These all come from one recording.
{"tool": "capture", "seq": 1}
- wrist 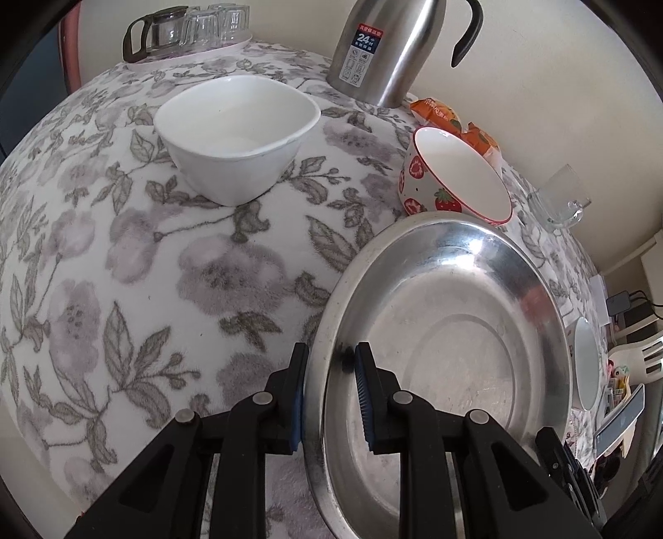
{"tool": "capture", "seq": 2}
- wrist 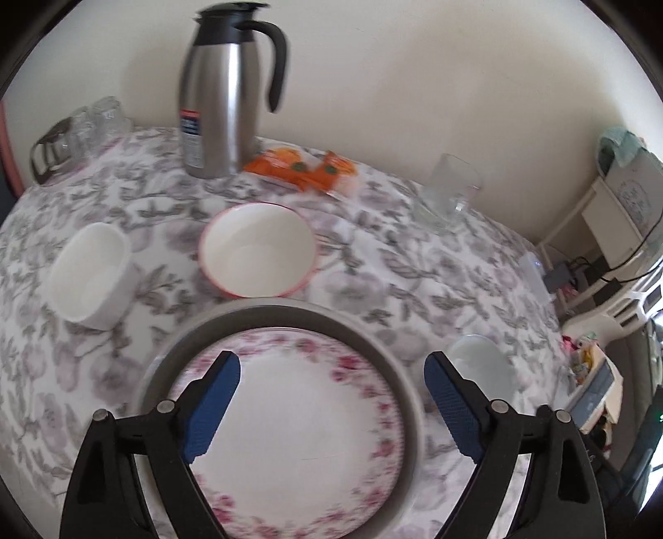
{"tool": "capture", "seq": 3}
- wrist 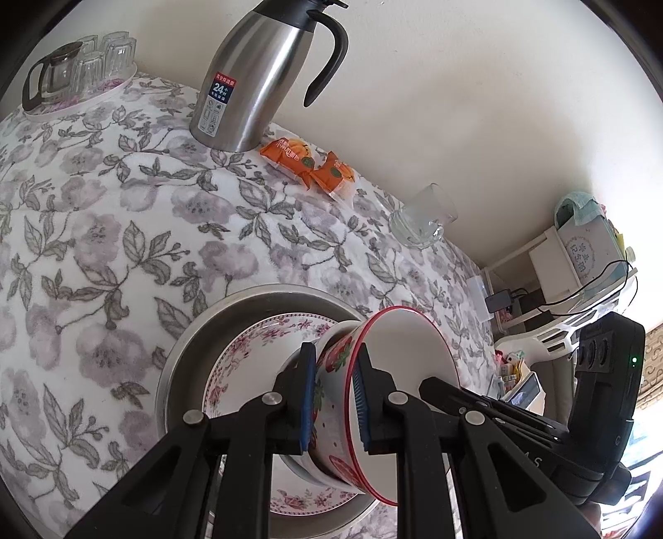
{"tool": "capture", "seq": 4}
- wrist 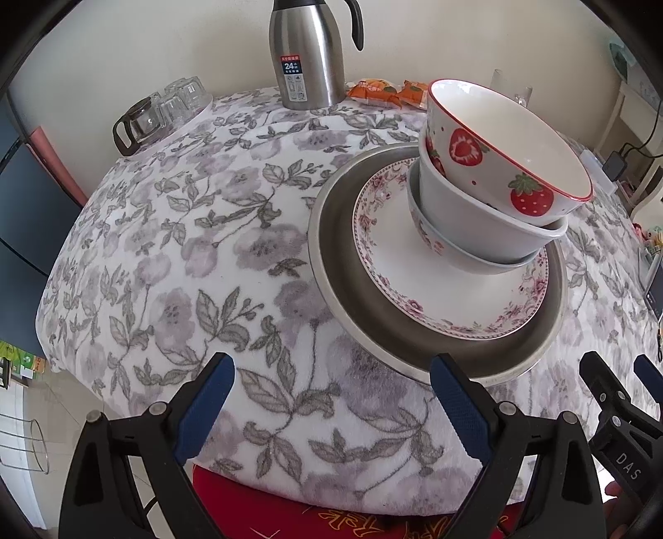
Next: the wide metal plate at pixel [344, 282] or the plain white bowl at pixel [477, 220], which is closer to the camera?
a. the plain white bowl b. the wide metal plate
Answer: a
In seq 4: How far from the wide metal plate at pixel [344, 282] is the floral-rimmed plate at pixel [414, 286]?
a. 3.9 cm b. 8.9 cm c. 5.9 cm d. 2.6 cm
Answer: c
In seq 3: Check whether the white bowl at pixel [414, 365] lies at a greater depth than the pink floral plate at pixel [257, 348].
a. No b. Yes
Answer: a
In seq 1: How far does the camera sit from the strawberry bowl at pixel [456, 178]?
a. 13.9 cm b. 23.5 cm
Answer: b
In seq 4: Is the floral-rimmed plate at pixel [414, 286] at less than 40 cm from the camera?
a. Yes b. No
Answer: a
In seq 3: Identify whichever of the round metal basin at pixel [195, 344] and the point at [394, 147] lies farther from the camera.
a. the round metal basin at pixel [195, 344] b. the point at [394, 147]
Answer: b
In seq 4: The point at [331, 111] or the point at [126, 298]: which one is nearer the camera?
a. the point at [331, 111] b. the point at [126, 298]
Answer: b
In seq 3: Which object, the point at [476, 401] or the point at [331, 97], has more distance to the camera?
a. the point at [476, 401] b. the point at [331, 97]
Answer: b
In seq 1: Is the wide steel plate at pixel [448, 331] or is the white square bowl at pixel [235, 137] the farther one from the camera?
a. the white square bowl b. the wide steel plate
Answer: a
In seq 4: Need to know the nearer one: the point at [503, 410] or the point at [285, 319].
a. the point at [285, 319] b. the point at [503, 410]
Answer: b
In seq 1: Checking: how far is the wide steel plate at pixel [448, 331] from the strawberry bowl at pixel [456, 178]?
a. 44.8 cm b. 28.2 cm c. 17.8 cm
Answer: c
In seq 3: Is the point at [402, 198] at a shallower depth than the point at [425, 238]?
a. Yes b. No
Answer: b
